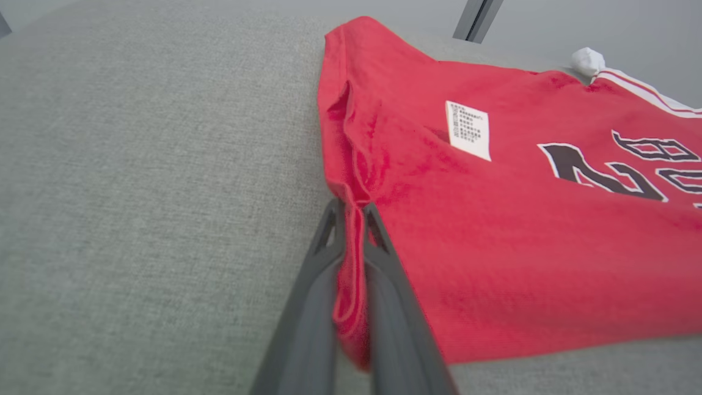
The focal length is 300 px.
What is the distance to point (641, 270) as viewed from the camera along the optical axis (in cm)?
13.2

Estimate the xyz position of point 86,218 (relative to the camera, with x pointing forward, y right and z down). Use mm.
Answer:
(129, -114, 9)

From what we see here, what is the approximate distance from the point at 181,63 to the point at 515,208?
23.3 centimetres

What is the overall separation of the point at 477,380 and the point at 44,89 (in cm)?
28.0

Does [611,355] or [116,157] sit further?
[116,157]

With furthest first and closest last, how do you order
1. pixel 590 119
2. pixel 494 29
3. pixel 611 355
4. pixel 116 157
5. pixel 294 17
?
pixel 494 29 → pixel 294 17 → pixel 590 119 → pixel 116 157 → pixel 611 355

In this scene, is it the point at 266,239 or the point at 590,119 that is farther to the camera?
the point at 590,119

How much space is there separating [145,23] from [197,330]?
265 millimetres

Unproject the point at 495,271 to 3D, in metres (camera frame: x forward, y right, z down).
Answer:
(0.125, 0.061, 0.031)

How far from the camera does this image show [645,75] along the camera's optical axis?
23.71 inches

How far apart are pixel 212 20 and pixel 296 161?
19.3cm

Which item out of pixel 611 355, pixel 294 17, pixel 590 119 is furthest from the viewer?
pixel 294 17

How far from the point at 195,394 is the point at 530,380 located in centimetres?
12.2

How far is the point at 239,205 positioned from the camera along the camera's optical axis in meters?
0.142

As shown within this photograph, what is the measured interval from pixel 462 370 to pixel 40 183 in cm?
20.2

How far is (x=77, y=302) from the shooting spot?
4.31 inches

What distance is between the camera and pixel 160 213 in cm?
13.4

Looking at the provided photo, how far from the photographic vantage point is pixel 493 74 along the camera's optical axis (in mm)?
240

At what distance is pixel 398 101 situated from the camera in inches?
7.57

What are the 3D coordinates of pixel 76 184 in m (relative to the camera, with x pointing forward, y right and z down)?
(0.138, -0.128, -0.006)

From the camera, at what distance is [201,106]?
0.592 ft

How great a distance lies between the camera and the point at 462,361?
114mm

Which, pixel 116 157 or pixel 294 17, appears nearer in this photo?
pixel 116 157
